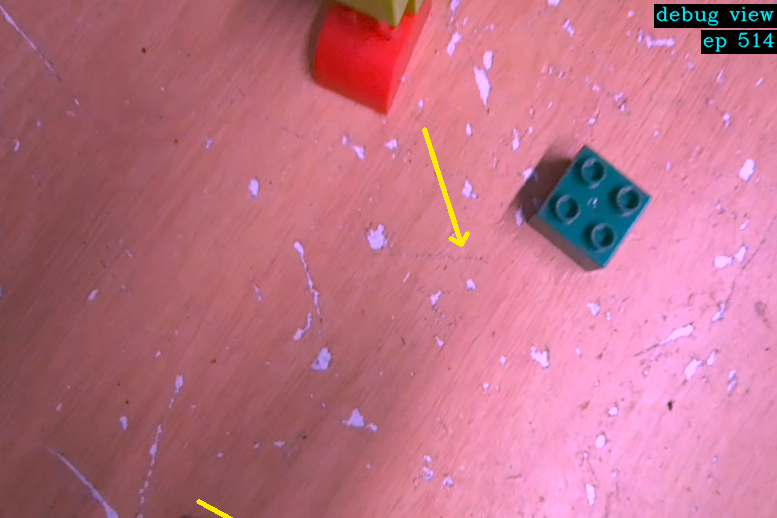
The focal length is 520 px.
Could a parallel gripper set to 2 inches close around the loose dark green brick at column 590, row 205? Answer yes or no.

Yes.

